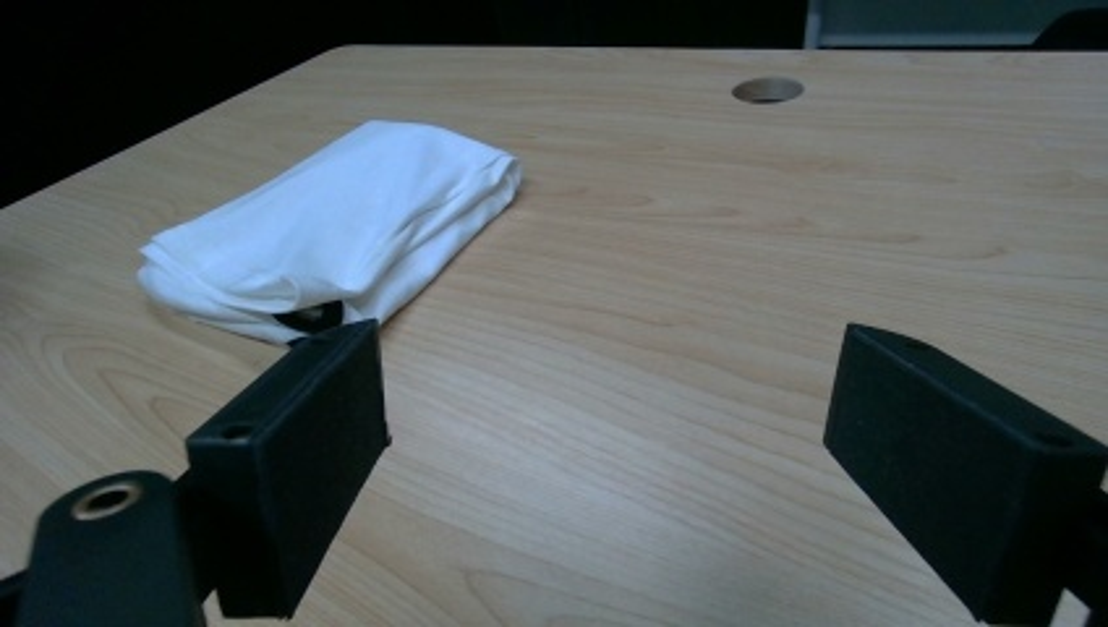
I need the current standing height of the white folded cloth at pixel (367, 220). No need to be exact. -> 0.04 m
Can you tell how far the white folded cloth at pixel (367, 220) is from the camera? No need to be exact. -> 0.32 m
